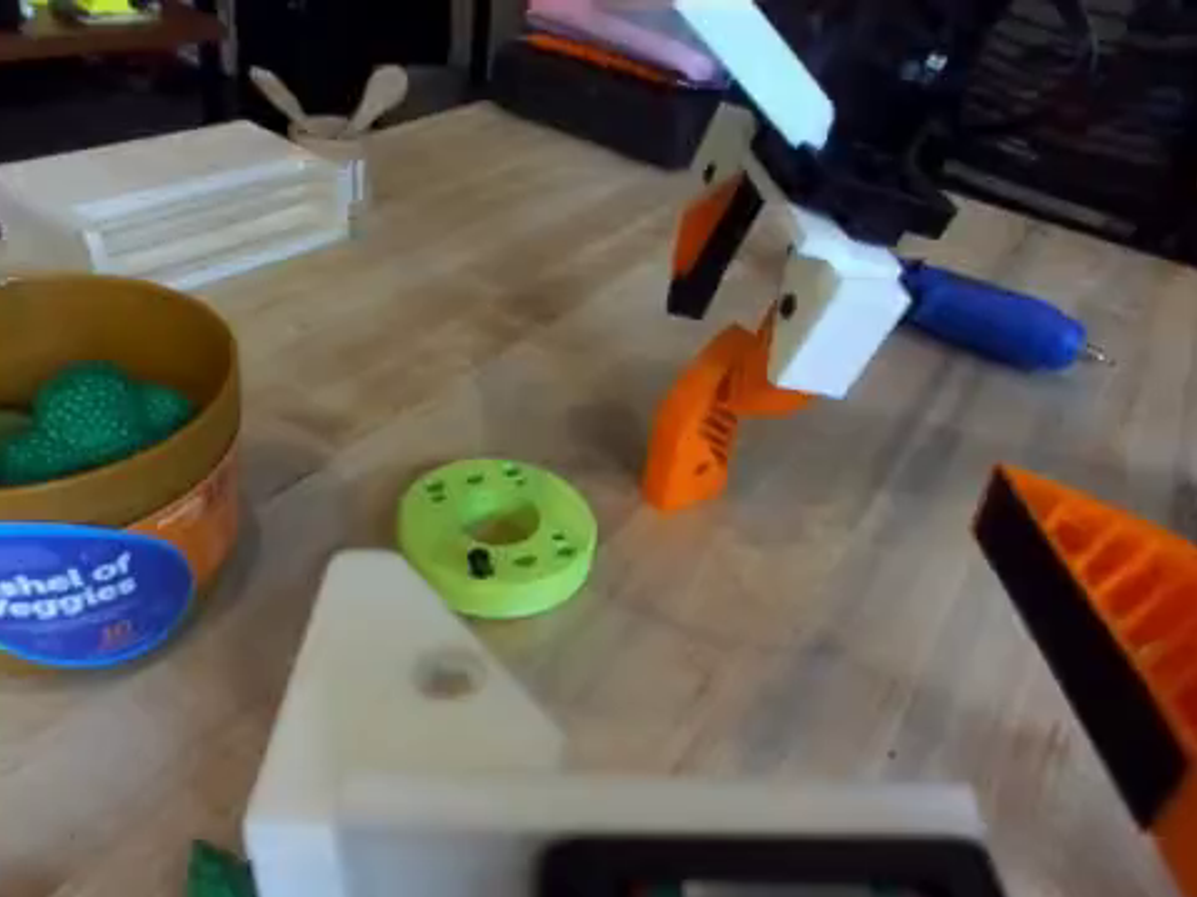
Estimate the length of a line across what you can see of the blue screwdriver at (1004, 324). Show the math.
Real size ≈ 4.4 cm
Endpoints: (994, 358), (1014, 293)
Apparent size = √((1014 - 994)² + (358 - 293)²) = 68 px
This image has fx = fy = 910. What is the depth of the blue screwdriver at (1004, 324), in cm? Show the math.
Distance from the camera = focal length · real size / apparent size = 910 · 4.4 / 68 = 58.9 cm
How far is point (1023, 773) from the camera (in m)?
0.352
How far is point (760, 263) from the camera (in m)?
0.722
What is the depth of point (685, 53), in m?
0.852
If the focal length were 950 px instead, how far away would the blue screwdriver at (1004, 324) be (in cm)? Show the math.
Distance from the camera = focal length · real size / apparent size = 950 · 4.4 / 68 = 61.5 cm
